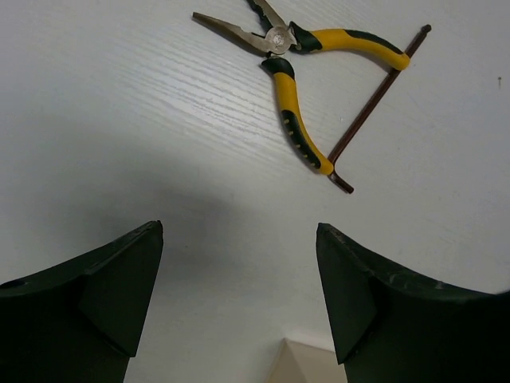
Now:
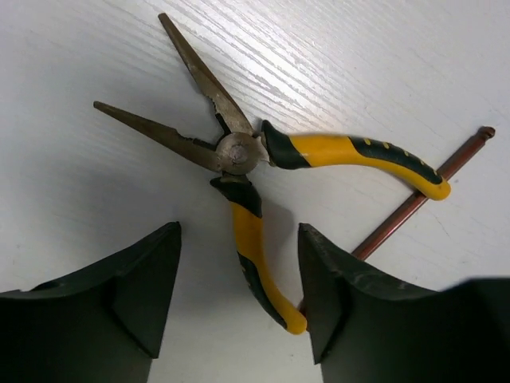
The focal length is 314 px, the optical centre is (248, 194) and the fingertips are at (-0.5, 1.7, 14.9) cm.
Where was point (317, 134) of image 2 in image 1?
[324, 30]
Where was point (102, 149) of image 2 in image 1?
[189, 58]
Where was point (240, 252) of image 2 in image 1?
[285, 108]
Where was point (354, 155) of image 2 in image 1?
[348, 39]
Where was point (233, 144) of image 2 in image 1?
[274, 33]
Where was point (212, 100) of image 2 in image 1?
[260, 8]
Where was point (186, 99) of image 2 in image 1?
[242, 14]
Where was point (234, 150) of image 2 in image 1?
[276, 37]
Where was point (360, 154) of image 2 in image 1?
[351, 36]
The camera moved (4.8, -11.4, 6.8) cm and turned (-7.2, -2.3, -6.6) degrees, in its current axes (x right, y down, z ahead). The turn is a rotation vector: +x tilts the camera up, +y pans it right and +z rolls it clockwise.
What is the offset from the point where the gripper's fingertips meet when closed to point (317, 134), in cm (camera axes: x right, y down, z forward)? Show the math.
Same point in image 1: (324, 30)
Lens distortion: small
With the camera's turn undone = (324, 30) rotated by (7.2, 2.3, 6.6) degrees = (366, -15)
Disparity in y = -15 − 134 = -149 px
Pixels from centre = -15 − 194 = -209 px
Depth = (focal length × move down − pixels from centre × move ahead) ÷ disparity = (314 × (-11.4) − (-209) × 6.8) ÷ (-149) = (-3579.6 − (-1421.2)) ÷ (-149) = -2158.4 ÷ (-149) = 14.5 cm
Right of the camera = (x − centre x) × depth ÷ focal length = (317 − 248) × 14.5 ÷ 314 = 3.2 cm
Down from the camera = (y − centre y) × depth ÷ focal length = (134 − 194) × 14.5 ÷ 314 = -2.8 cm
Offset = (right, down, depth) − fingertips = (3.2, -2.8, 14.5) − (-0.5, 1.7, 14.9) = (3.7, -4.5, -0.4) cm
Between the fingers? no
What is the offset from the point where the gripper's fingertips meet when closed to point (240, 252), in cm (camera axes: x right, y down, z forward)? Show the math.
Same point in image 1: (285, 108)
Lens distortion: small
With the camera's turn undone = (285, 108) rotated by (7.2, 2.3, 6.6) degrees = (312, 69)
Disparity in y = 69 − 252 = -183 px
Pixels from centre = 69 − 194 = -125 px
Depth = (focal length × move down − pixels from centre × move ahead) ÷ disparity = (314 × (-11.4) − (-125) × 6.8) ÷ (-183) = (-3579.6 − (-850)) ÷ (-183) = -2729.6 ÷ (-183) = 14.9 cm
Right of the camera = (x − centre x) × depth ÷ focal length = (240 − 248) × 14.9 ÷ 314 = -0.4 cm
Down from the camera = (y − centre y) × depth ÷ focal length = (252 − 194) × 14.9 ÷ 314 = 2.8 cm
Offset = (right, down, depth) − fingertips = (-0.4, 2.8, 14.9) − (-0.5, 1.7, 14.9) = (0.1, 1.1, 0.0) cm
Between the fingers? yes
